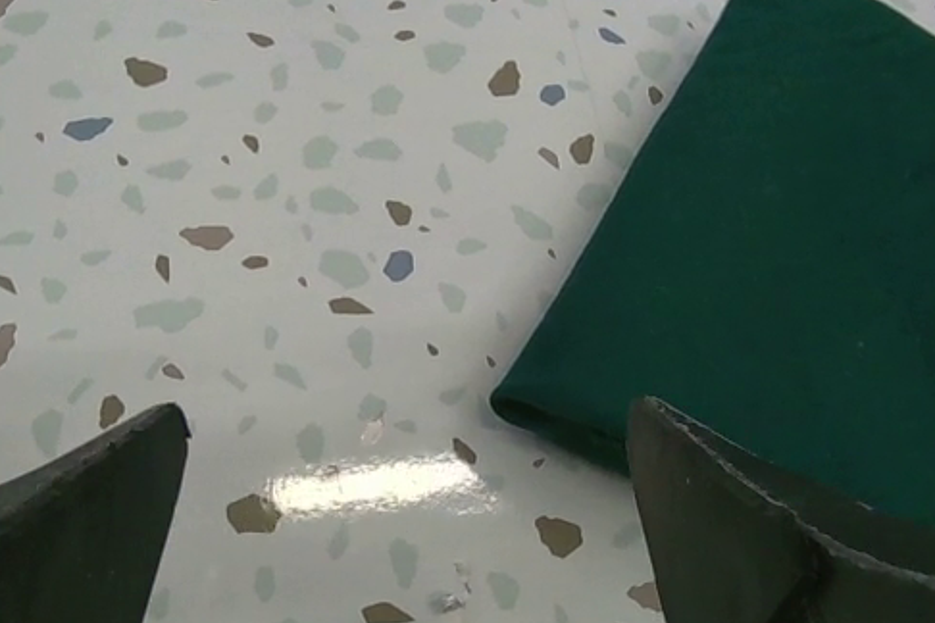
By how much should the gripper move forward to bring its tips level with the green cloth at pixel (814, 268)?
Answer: about 12.1 centimetres
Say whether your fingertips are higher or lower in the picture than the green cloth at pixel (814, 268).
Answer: lower
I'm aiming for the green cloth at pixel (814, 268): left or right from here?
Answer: right
